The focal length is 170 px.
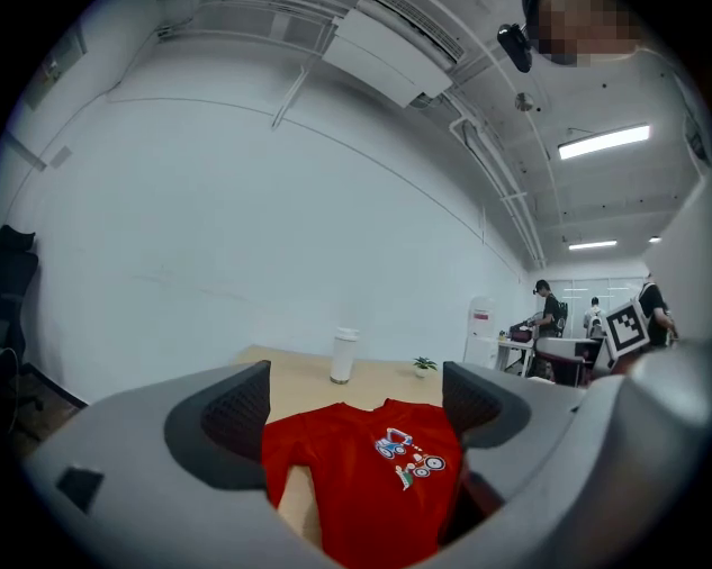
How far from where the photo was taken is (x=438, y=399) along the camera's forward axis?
1.597 ft

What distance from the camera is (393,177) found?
1219 millimetres

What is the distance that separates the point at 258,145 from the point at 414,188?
4.055 feet

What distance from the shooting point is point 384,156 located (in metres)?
1.18

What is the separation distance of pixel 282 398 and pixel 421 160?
6.732ft

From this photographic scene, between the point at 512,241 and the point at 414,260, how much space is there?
354.5 centimetres

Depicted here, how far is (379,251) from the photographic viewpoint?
1.13 m

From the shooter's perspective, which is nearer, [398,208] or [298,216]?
[298,216]

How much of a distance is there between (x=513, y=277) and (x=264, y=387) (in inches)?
172.07

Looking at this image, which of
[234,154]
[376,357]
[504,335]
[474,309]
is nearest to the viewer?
[234,154]

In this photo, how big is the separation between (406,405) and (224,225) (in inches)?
41.46

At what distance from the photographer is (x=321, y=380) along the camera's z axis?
54.6 cm

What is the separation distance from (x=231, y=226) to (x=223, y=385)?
35.89 inches

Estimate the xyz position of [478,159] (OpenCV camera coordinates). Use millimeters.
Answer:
(1342, -1382, 1360)

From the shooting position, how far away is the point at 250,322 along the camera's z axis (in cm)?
75.1

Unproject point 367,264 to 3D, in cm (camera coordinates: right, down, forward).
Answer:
(7.2, -12.6, 107.9)

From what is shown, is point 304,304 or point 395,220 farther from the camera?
point 395,220

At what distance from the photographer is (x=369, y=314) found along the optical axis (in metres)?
1.08

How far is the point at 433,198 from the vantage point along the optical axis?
57.68 inches

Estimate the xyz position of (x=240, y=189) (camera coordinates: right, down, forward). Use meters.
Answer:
(-0.603, -0.492, 0.718)

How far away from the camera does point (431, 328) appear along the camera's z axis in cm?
138.5

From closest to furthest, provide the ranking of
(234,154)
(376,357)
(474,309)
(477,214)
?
(234,154), (376,357), (474,309), (477,214)
